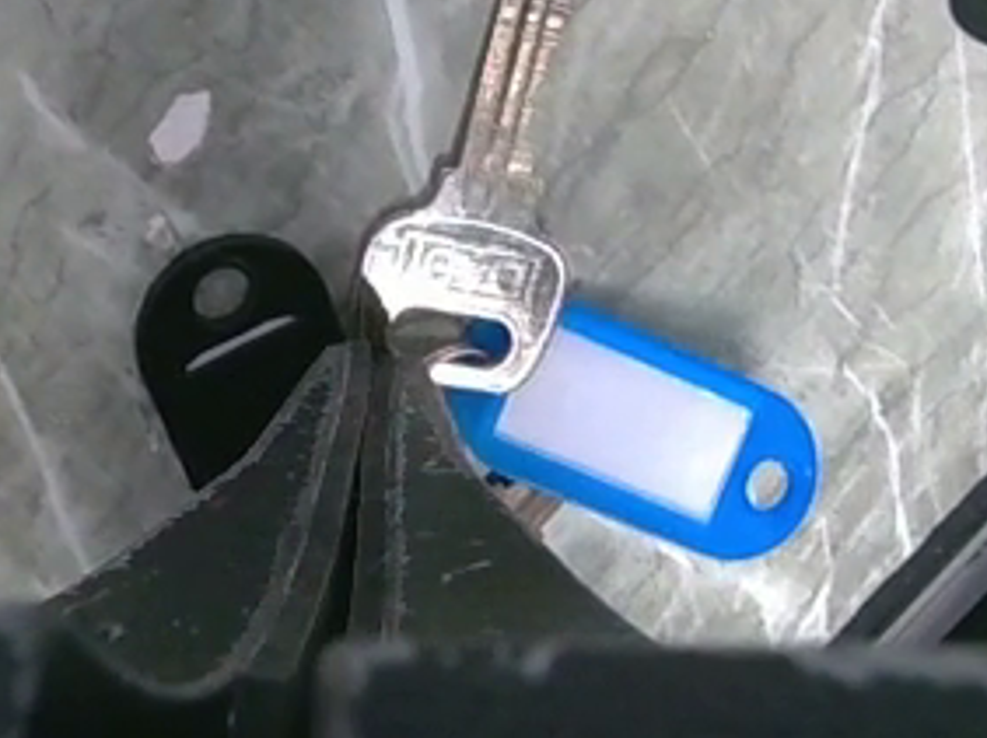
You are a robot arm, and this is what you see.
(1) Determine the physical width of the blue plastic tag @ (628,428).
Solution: 2.2 centimeters.
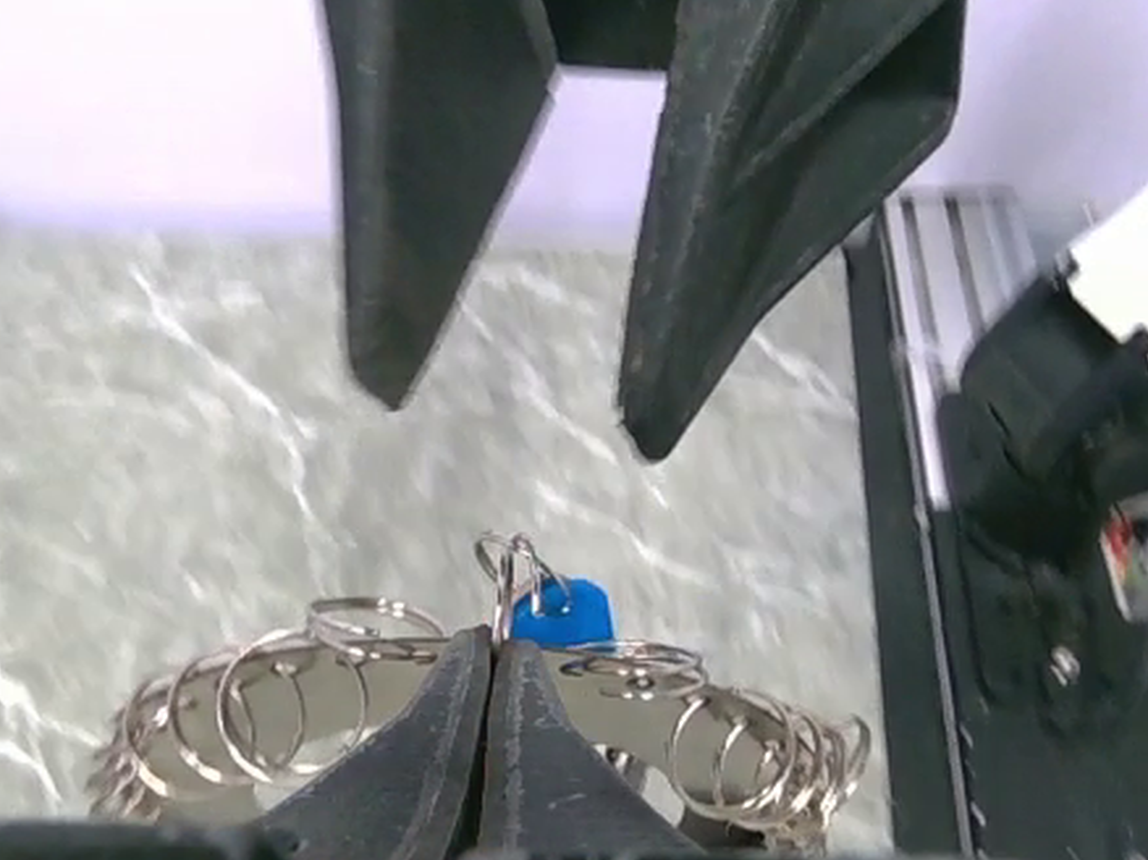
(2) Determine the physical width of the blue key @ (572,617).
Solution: 1.5 centimeters.
